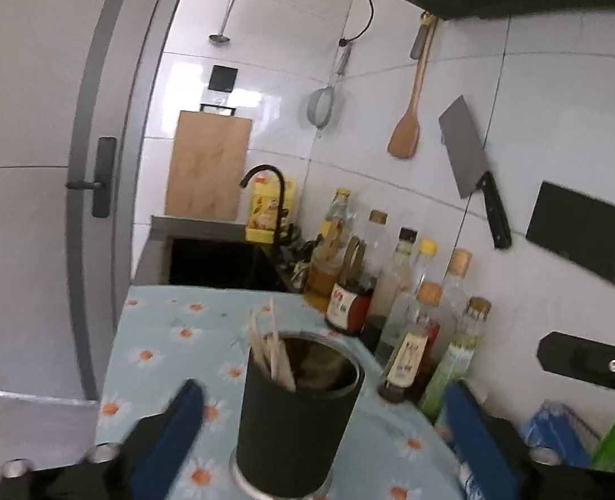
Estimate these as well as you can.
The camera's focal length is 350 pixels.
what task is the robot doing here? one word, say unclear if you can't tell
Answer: Unclear
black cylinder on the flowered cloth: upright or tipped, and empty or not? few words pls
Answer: upright, a few sticks inside
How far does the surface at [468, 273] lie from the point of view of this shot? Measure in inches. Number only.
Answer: 20.5
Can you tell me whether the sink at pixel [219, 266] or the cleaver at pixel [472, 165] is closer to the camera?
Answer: cleaver
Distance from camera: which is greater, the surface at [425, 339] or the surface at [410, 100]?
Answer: surface at [410, 100]
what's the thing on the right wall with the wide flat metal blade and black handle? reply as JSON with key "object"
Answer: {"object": "cleaver"}
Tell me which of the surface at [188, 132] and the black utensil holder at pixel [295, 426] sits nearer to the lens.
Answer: black utensil holder at pixel [295, 426]
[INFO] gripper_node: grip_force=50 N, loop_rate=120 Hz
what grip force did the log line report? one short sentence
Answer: The reported grip force is 50 N.
